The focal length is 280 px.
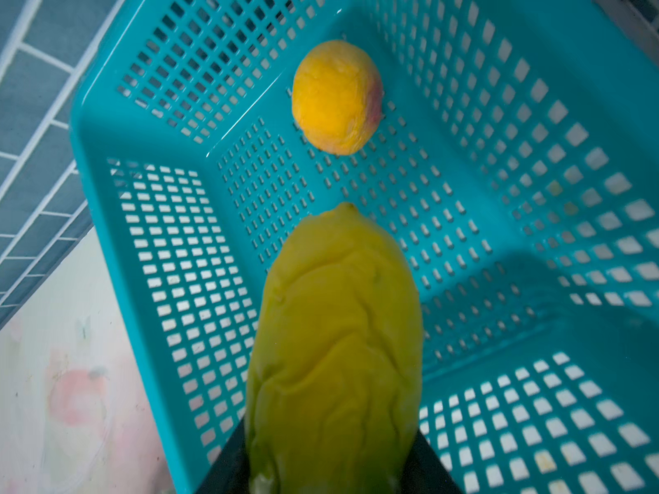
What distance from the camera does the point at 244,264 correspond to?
267 millimetres

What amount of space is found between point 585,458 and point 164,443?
0.211 m

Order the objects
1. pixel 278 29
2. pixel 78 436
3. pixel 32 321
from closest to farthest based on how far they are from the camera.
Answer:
1. pixel 278 29
2. pixel 78 436
3. pixel 32 321

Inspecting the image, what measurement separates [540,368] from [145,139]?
34.1cm

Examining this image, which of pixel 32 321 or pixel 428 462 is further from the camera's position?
pixel 32 321

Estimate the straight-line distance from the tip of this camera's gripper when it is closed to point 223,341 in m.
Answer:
0.145

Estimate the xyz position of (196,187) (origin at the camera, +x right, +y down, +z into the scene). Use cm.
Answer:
(-13.4, -5.5, 27.7)

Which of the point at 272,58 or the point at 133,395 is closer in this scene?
the point at 272,58

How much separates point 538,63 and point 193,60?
0.805ft

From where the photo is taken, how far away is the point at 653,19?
210mm

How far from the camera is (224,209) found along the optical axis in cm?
28.4

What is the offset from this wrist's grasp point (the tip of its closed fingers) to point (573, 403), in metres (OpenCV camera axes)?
(0.118, 0.015, 0.039)

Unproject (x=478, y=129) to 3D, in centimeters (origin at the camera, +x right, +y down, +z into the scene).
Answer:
(8.5, -6.3, 16.6)

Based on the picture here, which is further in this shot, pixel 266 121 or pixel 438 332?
pixel 266 121

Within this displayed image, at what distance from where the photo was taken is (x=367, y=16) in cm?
22.5

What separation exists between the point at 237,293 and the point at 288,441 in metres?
0.198

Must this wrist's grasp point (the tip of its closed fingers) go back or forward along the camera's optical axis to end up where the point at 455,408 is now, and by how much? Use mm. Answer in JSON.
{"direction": "forward", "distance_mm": 79}

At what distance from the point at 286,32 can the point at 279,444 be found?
10.96 inches

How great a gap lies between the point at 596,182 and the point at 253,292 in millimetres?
237

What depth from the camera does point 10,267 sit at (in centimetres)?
43.0

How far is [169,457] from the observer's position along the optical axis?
16.0 centimetres

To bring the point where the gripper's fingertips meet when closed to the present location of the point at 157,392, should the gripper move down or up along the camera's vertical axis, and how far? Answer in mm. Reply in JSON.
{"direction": "down", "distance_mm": 32}

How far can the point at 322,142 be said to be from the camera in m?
0.202

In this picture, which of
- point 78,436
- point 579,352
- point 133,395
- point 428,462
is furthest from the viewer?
point 78,436

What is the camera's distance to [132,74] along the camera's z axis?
219 mm

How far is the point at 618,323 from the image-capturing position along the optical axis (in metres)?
0.135

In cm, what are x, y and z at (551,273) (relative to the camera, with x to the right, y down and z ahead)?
(13.1, 1.5, 16.9)
